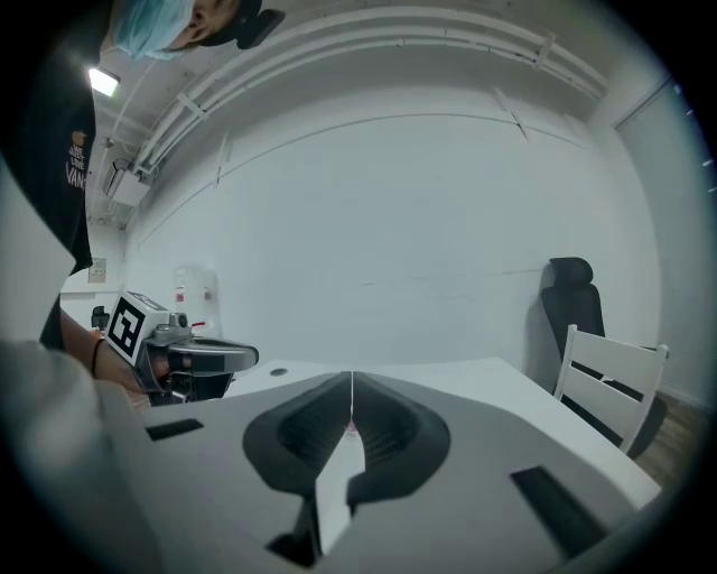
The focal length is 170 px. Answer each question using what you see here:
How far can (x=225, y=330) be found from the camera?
1.066m

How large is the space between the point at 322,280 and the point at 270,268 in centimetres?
35.8

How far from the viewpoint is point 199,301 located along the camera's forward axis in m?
0.985

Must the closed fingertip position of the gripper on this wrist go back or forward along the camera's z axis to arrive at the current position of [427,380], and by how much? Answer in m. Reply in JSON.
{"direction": "forward", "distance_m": 0.334}

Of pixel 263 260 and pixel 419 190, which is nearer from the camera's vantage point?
pixel 419 190

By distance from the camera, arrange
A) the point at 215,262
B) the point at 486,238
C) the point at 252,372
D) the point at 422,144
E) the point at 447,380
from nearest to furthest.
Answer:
the point at 447,380 < the point at 252,372 < the point at 486,238 < the point at 422,144 < the point at 215,262

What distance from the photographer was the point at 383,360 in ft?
2.698

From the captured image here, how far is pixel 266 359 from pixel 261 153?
5.066 feet

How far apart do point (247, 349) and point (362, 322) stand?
695mm

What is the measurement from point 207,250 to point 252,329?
80.3 centimetres

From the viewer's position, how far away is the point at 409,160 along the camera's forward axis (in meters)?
0.809

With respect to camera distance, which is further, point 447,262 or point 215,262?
point 215,262

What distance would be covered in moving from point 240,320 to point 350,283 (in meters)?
0.820

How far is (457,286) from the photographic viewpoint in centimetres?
75.5

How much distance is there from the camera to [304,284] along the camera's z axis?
3.019 feet

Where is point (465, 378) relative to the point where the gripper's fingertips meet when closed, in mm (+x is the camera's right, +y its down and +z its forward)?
(327, 209, 301)

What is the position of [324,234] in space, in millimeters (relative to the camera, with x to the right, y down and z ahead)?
(-171, -293, 901)

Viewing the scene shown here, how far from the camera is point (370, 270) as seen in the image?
0.846 metres

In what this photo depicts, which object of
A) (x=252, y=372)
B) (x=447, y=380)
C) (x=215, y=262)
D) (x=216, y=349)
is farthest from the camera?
(x=215, y=262)

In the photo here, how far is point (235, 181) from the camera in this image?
3.530 ft

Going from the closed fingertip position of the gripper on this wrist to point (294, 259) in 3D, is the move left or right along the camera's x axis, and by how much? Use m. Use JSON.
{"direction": "left", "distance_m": 0.346}

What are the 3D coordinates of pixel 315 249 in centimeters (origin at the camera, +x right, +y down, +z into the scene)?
(-22.1, -21.4, 91.0)

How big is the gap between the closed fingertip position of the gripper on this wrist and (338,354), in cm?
82.8

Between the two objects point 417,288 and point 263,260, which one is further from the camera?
point 263,260

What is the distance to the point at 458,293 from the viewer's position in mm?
753

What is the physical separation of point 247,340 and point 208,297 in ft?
1.555

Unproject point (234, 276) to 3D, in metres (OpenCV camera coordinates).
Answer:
(-0.846, -0.083, 1.043)
